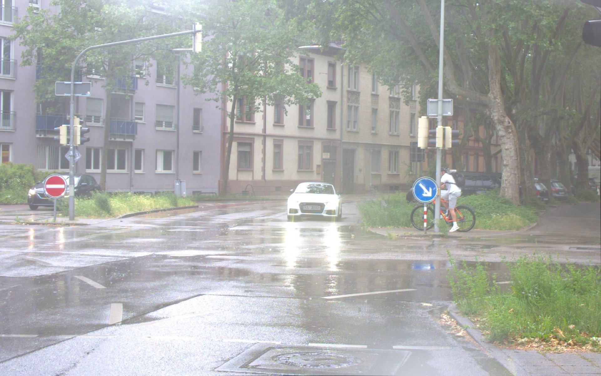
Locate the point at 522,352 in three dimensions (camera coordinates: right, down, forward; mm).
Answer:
(1907, 1420, 9121)

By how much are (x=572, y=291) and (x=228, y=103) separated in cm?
6183

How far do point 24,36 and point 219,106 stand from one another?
21.4 m

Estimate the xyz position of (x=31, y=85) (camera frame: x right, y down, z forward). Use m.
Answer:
(-14.30, -5.23, 57.42)

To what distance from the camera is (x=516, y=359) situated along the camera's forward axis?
8763 mm

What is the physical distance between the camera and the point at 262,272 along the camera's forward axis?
15505 mm

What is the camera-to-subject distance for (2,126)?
2202 inches

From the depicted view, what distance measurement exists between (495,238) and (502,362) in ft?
62.1

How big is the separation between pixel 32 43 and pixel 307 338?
45344 mm

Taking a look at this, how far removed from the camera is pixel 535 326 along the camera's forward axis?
31.7 feet

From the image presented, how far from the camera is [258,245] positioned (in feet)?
70.1

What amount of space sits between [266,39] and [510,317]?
55642 millimetres

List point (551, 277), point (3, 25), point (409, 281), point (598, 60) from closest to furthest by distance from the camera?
1. point (598, 60)
2. point (551, 277)
3. point (409, 281)
4. point (3, 25)

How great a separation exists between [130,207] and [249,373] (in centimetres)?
2894

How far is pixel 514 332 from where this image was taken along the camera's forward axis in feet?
30.7

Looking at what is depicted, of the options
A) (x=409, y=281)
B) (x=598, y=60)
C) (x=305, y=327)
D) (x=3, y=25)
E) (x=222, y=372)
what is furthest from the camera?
(x=3, y=25)

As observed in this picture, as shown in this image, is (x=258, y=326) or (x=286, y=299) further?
(x=286, y=299)

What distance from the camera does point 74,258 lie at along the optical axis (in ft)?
98.5

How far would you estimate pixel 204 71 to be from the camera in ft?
215

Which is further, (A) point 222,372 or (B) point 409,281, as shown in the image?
(B) point 409,281

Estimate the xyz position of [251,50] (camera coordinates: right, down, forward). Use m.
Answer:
(-2.74, -7.73, 62.61)

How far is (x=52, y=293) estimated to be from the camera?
97.5ft

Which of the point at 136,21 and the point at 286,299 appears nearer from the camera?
the point at 286,299
